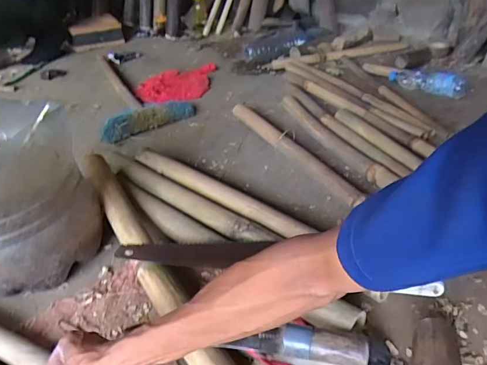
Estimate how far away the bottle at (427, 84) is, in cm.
120.0
